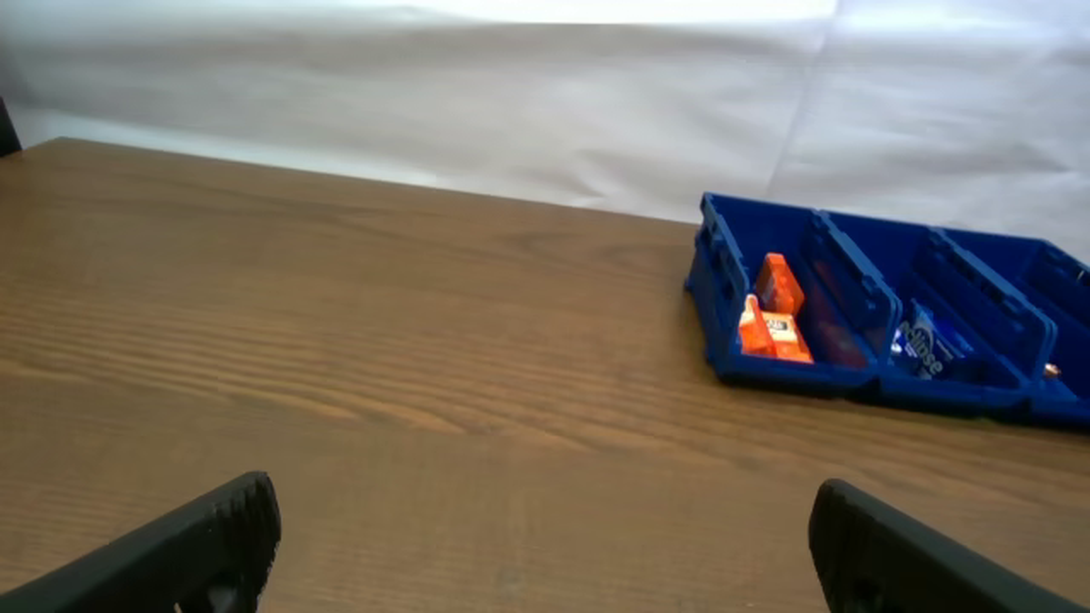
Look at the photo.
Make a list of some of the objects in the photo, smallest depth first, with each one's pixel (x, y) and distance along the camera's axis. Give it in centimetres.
blue plastic bin: [1022, 303], 36.3 cm
orange snack package: [789, 344], 39.5 cm
orange snack package: [755, 338], 39.6 cm
blue snack bag: [927, 346], 40.2 cm
orange snack package: [777, 288], 43.1 cm

